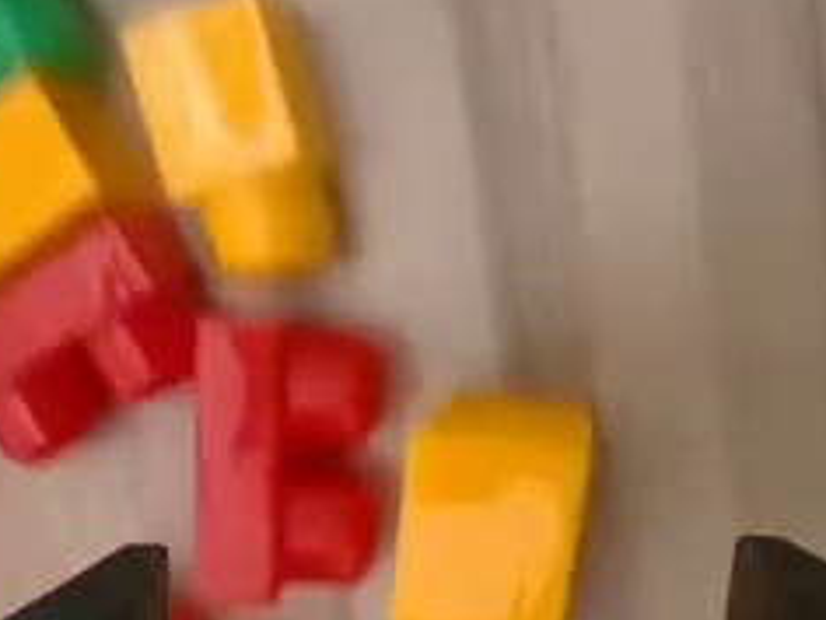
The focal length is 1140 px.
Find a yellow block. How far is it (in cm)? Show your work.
Location: (495, 544)
Edge pixels: (397, 552), (574, 572)
Apparent size = sqrt((574 - 397)^2 + (572 - 552)^2) = 178 px
Physical size: about 3.2 cm
Distance from the camera = focal length * physical size / apparent size = 1140 * 3.2 / 178 = 20.5 cm
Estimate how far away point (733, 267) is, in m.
0.246
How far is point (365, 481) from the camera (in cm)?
26.2
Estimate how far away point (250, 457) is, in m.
0.248
